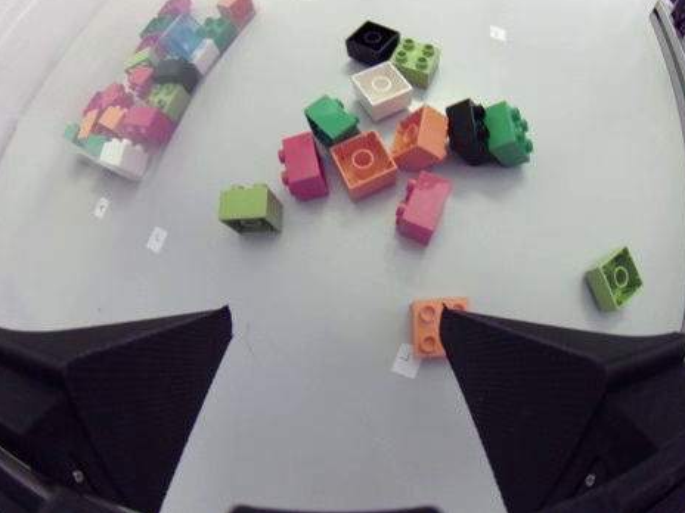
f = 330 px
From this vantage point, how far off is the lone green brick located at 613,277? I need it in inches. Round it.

6

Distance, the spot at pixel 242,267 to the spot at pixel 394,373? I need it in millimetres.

118

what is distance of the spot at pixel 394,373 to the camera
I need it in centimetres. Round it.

19

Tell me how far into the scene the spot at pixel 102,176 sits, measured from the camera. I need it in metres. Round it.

0.25

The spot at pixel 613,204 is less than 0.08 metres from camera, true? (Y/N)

N.

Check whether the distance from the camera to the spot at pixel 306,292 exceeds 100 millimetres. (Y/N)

Y.

